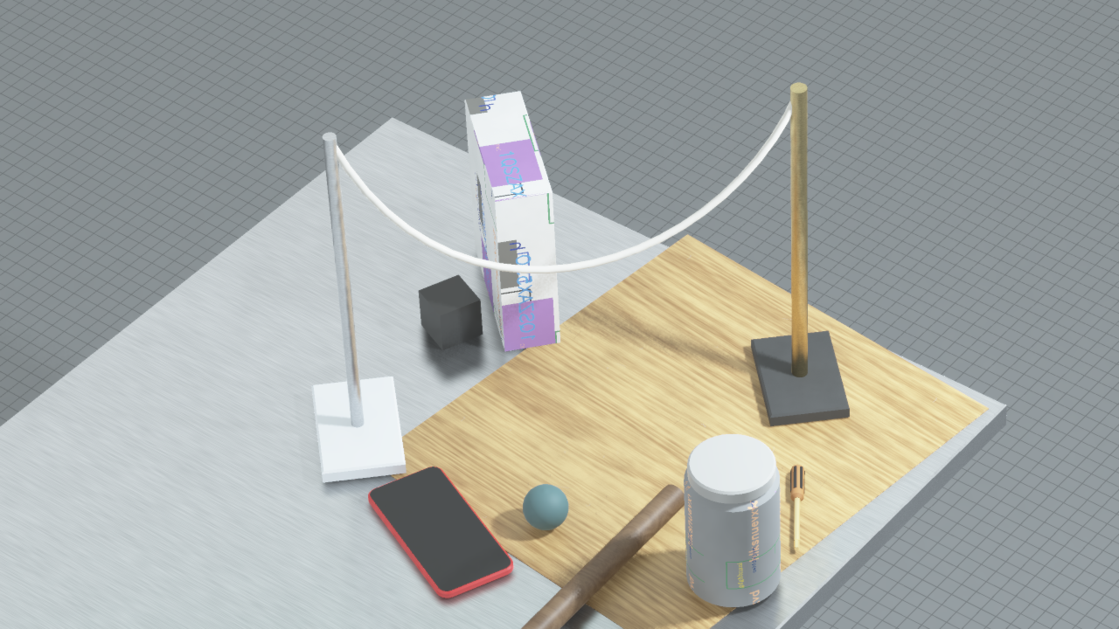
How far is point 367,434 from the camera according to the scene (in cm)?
390.2

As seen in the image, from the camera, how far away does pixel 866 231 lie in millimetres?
5169

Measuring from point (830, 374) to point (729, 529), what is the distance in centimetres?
33.1

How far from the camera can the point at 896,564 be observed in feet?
15.48

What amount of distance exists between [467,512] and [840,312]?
131.5 centimetres

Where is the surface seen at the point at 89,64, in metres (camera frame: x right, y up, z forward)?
(-0.627, 0.334, 5.497)

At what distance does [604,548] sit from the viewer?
12.338 ft

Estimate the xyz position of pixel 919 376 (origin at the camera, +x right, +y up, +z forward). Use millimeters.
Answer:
(346, -59, 3955)

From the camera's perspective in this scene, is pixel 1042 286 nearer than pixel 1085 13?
Yes

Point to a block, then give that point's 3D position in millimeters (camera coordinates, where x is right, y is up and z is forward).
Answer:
[450,312], at (-105, 2, 3988)

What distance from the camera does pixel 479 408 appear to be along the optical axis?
3.95 meters

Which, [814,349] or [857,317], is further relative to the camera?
[857,317]

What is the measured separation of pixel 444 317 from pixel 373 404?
119mm

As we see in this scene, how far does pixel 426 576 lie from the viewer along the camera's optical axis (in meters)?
3.77

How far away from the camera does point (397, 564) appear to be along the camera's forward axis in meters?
3.79

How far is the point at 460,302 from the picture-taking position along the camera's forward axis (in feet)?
13.11

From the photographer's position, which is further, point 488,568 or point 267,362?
point 267,362

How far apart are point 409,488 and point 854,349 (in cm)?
46.5

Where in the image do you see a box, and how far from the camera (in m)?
(512, 219), 3.900 m
